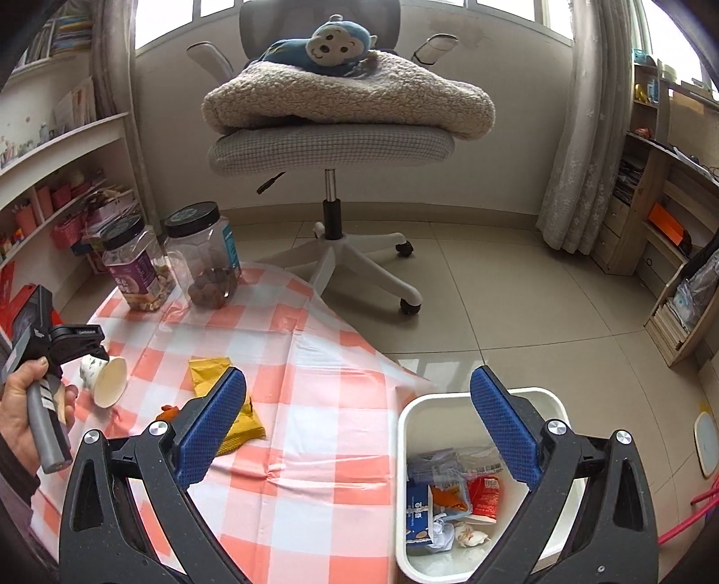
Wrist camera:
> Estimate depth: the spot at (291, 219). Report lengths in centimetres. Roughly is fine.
Approx. 126 cm.
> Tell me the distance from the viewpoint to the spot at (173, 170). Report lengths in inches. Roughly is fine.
Approx. 41 in.
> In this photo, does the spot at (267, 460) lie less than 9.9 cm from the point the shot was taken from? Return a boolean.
False
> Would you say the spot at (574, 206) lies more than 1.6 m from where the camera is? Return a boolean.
False
